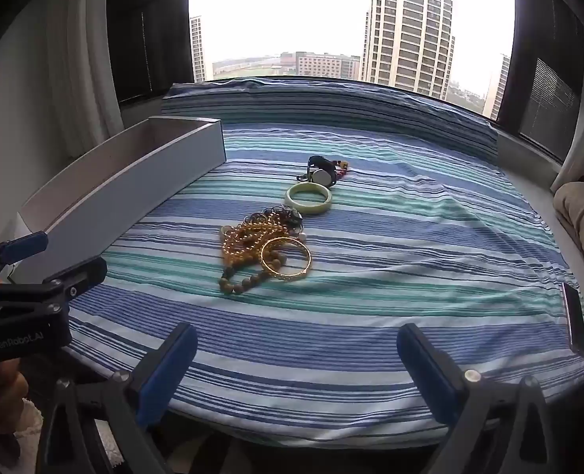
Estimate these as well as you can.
Q1. the depth at point (238, 226)?
A1. Approximately 34.1 centimetres.

Q2. For my depth test, please say which of point (109, 293) and point (217, 61) is the farther object.
A2. It's point (217, 61).

Q3. Please tell me the depth of point (158, 65) as seen from the camera.
A3. I'd estimate 71.1 centimetres.

Q4. At what distance from the camera does point (289, 278) appear?
A4. That's 28.9 centimetres.

Q5. Let me know the depth of point (351, 417).
A5. Approximately 17.4 centimetres.

Q6. Let me know the depth of point (278, 401).
A6. Looks like 18.9 centimetres.

Q7. Find the real distance, not the image one, between point (278, 401) and point (158, 65).
A7. I'd say 116.3 centimetres.

